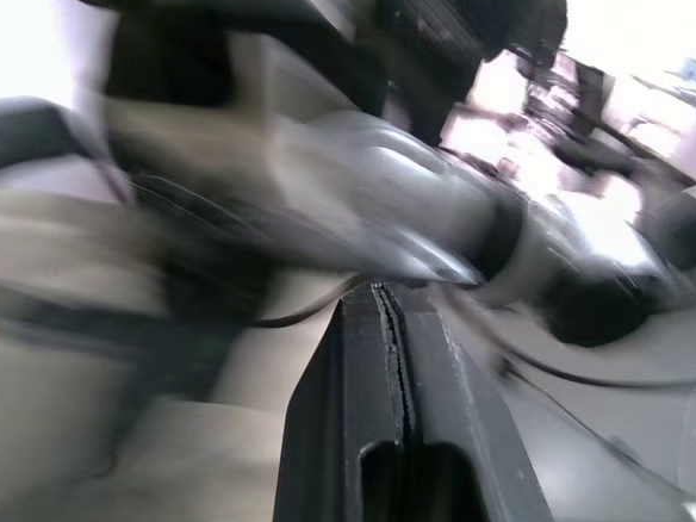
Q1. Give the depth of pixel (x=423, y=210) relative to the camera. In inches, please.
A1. 7.2 in

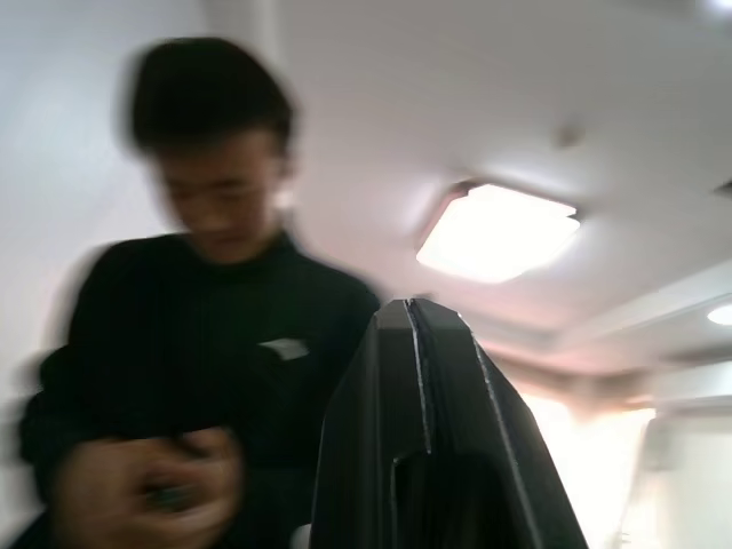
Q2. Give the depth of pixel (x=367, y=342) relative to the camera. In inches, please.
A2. 3.1 in

